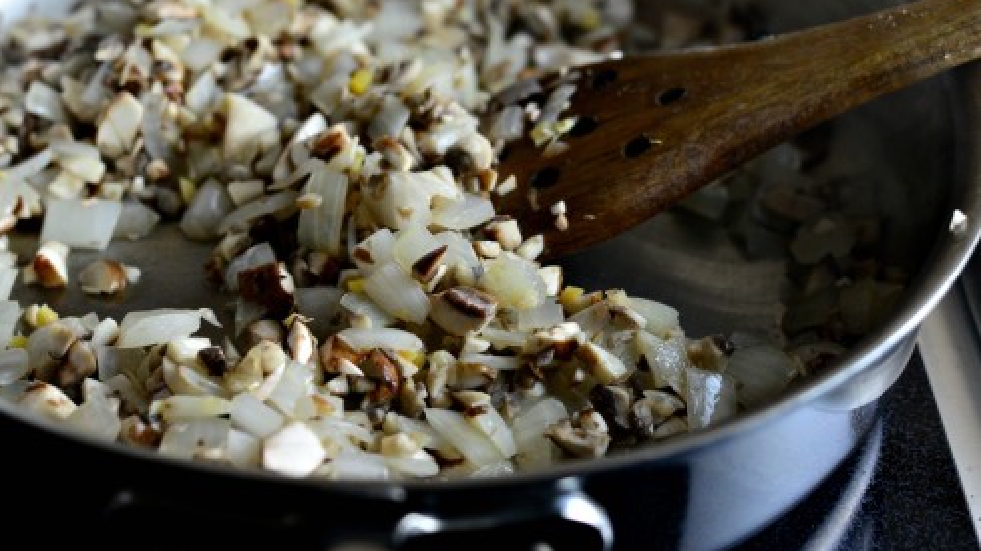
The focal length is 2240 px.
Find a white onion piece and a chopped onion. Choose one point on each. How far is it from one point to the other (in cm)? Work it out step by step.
White onion piece: pixel (383, 339), depth ~ 49.6 cm
Chopped onion: pixel (158, 327), depth ~ 50.7 cm
Offset across the image ~ 5.1 cm
Depth offset = 50.7 - 49.6 = 1.1 cm
Distance = sqrt(offset across the image**2 + depth offset**2) = sqrt(5.1**2 + 1.1**2) = 5.2 cm
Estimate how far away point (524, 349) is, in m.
0.496
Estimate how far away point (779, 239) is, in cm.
56.8
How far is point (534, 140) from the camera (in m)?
0.547
